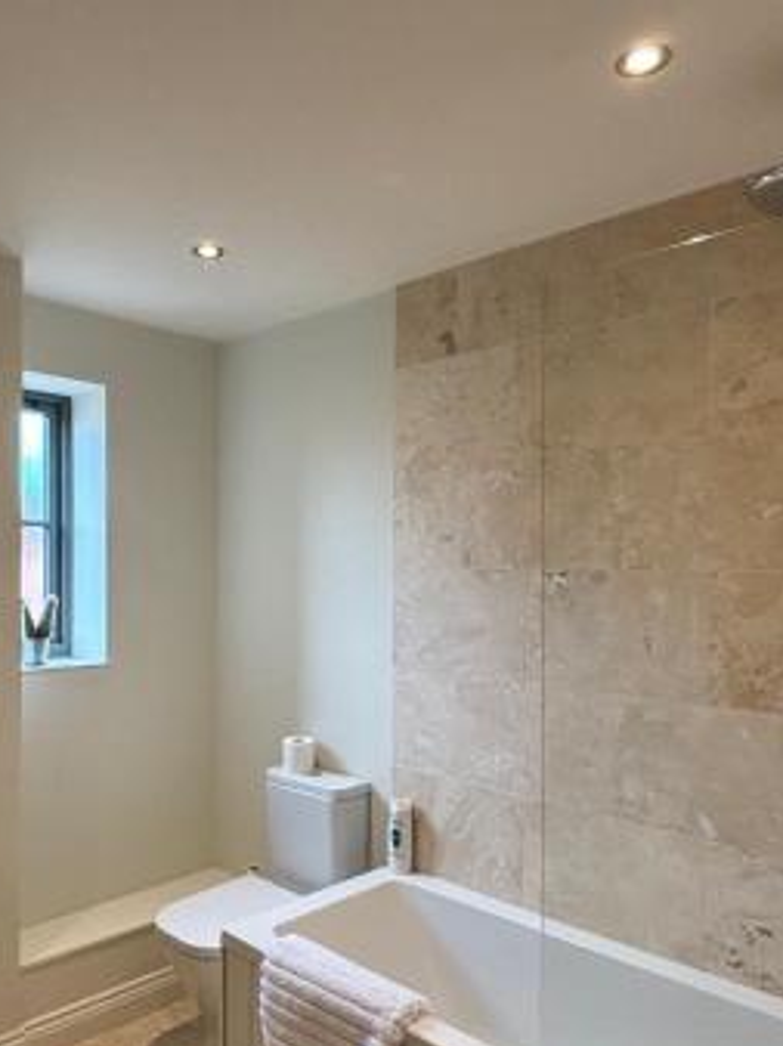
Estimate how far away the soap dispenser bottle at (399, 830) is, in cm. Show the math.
Edges: (401, 798), (400, 872)
Physical size: about 23.7 cm
Apparent size = sqrt((401 - 400)^2 + (872 - 798)^2) = 74 px
Focal length: about 810 px
Distance = focal length * physical size / apparent size = 810 * 23.7 / 74 = 259.4 cm
